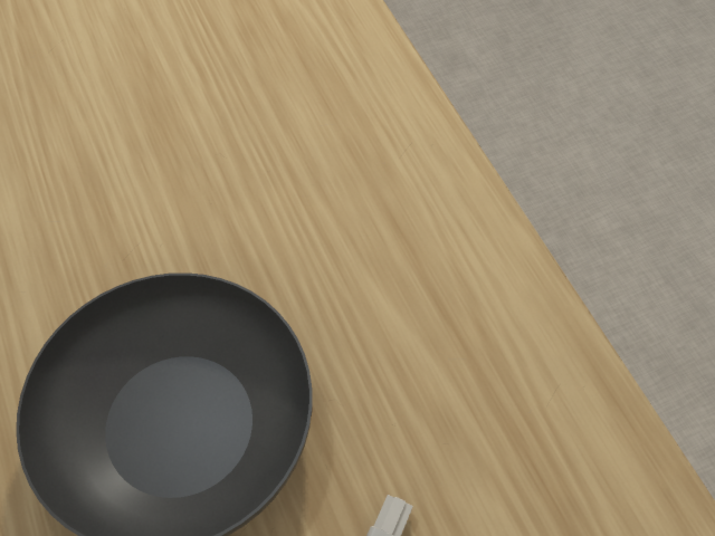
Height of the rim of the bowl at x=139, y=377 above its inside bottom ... 0.030 m
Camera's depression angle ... 61°
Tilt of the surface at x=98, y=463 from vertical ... 66°
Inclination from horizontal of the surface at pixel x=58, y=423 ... 40°
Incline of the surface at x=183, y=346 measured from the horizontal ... 24°
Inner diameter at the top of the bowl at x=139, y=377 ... 0.120 m
